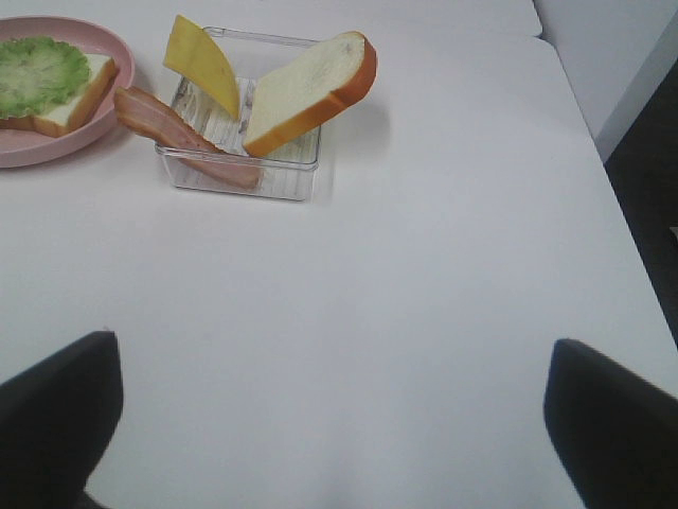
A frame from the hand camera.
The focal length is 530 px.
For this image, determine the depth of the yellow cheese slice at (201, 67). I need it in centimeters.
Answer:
Somewhere near 49.2 cm.
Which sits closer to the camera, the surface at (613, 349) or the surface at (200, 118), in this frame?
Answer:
The surface at (613, 349), it seems.
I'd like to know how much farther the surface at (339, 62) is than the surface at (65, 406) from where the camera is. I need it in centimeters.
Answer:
The surface at (339, 62) is farther by 35.6 cm.
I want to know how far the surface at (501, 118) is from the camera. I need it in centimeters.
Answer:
Looks like 55.4 cm.
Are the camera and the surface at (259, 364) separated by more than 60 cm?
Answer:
no
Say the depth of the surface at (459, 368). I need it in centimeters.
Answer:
37.2 cm, roughly.
